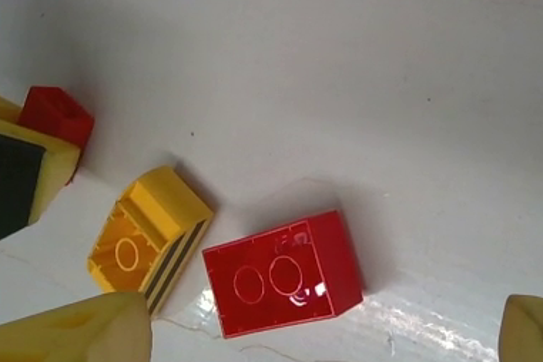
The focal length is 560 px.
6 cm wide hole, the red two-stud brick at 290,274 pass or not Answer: yes
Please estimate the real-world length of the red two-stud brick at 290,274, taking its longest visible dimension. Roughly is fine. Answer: roughly 5 cm
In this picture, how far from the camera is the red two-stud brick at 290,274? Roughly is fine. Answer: roughly 18 cm
